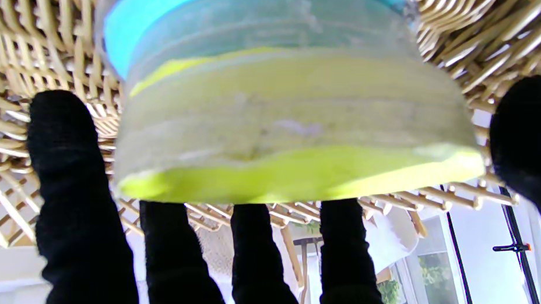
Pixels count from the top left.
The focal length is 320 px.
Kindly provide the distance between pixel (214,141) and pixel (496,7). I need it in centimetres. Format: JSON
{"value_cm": 11.2}

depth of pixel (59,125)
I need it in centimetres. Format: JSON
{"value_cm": 8.3}

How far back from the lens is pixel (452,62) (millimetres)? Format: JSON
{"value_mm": 127}

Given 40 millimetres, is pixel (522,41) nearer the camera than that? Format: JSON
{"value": false}

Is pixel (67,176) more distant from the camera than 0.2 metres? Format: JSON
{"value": false}

